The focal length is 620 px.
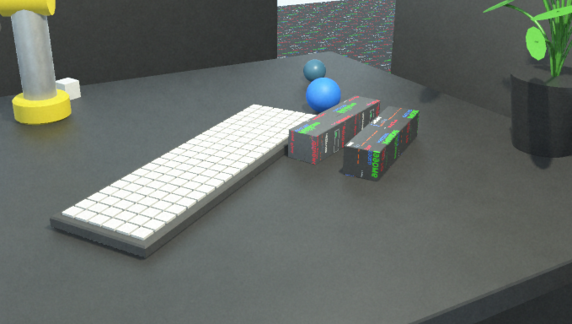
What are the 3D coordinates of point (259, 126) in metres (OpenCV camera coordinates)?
(-0.038, -0.051, 0.907)

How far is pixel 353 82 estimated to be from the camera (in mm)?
1181

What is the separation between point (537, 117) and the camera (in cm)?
83.6

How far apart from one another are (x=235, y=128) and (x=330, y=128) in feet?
0.48

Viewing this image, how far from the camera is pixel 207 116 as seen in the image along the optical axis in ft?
3.27

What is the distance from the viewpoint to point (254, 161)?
31.49 inches

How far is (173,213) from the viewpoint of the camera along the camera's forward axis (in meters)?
0.67

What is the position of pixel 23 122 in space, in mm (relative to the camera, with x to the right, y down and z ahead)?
(-408, -61, 952)

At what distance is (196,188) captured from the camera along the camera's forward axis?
0.72m

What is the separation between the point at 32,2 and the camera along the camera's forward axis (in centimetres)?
88.8

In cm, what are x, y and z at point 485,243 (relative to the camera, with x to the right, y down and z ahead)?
(20.6, 8.4, 65.0)

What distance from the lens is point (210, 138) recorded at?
863 mm

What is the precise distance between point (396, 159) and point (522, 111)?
0.18m

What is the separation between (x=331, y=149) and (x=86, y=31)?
78.1 cm

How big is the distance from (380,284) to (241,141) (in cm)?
34.3

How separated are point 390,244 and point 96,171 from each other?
392 mm

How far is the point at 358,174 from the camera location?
2.590ft
